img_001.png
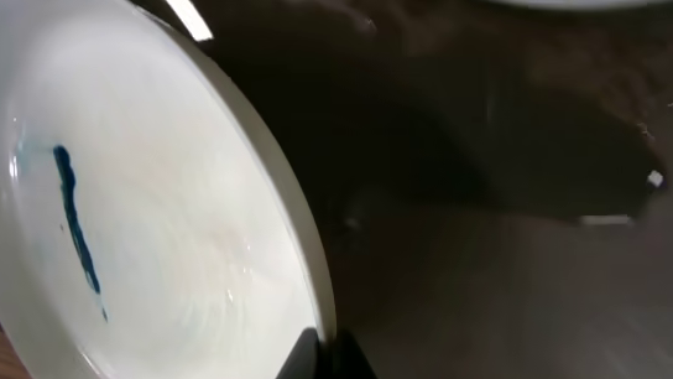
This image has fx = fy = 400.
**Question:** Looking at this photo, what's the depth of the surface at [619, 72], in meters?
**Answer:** 0.13

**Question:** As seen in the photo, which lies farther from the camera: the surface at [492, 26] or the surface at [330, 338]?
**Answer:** surface at [492, 26]

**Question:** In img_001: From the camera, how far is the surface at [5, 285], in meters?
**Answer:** 0.15

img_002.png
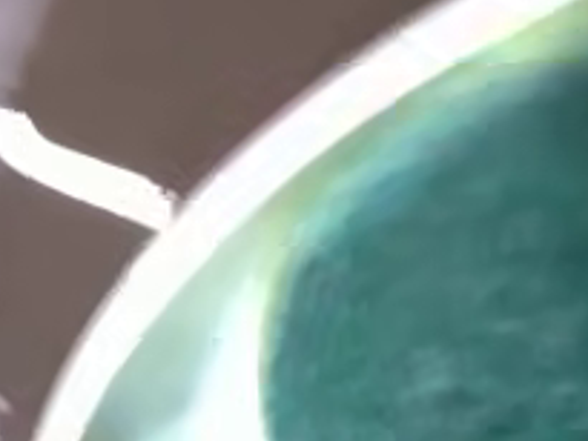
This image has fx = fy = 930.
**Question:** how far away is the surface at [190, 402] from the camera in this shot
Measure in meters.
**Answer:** 0.10

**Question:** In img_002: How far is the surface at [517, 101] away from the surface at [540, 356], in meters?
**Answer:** 0.02

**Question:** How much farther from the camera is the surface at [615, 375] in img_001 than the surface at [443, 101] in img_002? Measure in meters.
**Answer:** 0.07

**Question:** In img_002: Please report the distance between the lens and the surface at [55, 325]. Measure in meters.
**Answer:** 0.10

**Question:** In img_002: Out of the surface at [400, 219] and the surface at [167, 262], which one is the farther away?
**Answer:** surface at [167, 262]

